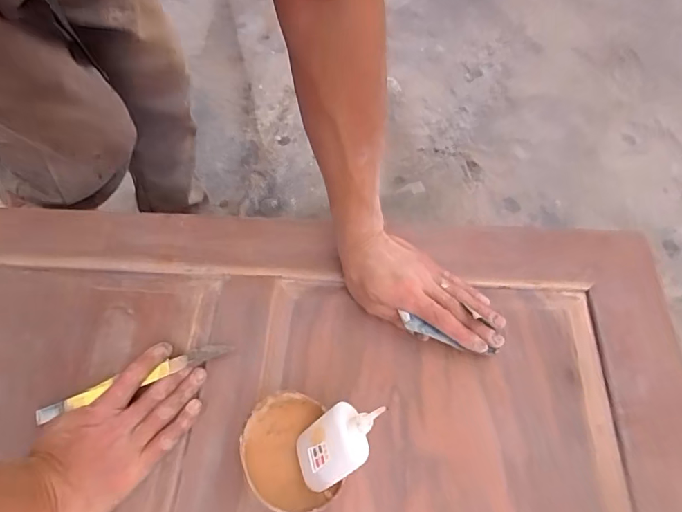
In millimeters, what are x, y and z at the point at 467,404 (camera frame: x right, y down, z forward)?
(121, 143, 455)

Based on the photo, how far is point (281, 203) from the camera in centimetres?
112.3

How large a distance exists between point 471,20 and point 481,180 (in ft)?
2.146

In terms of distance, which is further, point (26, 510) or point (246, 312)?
point (246, 312)

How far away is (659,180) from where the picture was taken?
3.731 ft

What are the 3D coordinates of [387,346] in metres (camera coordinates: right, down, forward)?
(0.048, 0.093, 0.486)

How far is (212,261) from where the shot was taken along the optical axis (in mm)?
543

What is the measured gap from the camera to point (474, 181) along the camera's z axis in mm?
1150

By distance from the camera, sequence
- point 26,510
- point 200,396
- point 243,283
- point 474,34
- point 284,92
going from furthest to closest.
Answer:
point 474,34 → point 284,92 → point 243,283 → point 200,396 → point 26,510

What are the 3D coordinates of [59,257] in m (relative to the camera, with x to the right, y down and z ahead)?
(-0.329, 0.002, 0.555)

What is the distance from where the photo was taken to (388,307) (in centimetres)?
48.0

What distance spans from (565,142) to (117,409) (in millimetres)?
1180

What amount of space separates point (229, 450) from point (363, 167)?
292 millimetres

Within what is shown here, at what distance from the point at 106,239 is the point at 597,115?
1236mm

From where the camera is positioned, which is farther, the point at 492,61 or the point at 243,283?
the point at 492,61

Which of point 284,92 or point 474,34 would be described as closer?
point 284,92

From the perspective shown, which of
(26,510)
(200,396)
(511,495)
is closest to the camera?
(26,510)

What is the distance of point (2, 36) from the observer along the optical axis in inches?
17.65

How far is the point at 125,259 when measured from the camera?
1.792 ft

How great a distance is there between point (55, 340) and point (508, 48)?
142.8 centimetres

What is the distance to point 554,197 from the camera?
1.107 m

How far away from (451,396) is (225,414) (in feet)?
0.719

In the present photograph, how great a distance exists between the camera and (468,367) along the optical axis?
47.3cm
